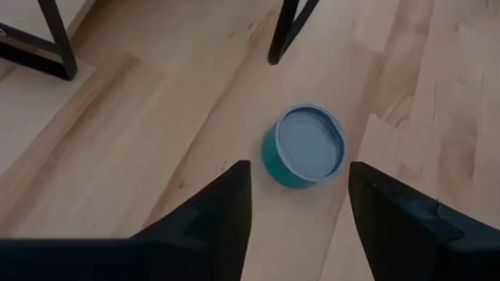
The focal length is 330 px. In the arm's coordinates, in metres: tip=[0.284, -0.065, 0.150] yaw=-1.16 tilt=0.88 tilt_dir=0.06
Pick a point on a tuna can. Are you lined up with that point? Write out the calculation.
Tuna can: at (304, 145)
Where the gripper would land if lowered straight down: (205, 236)
Error right in the picture ≈ 0.067 m
Error up in the picture ≈ 0.072 m
Picture right, in the arm's axes = (cos(yaw), sin(yaw)) = (cos(-1.16), sin(-1.16)) = (0.399, -0.917)
Picture up, in the arm's axes = (-sin(yaw), cos(yaw)) = (0.917, 0.399)
Move = error right × picture right + error up × picture up = 0.067 × (0.399, -0.917) + 0.072 × (0.917, 0.399) = (0.093, -0.033) m
New position = tip + move = (0.284, -0.065) + (0.093, -0.033) = (0.377, -0.098) m
Distance to move = √(0.093² + (-0.033)²) = 0.099 m
Lined up (within 0.02 m)? 0.099 ≥ 0.02, so no
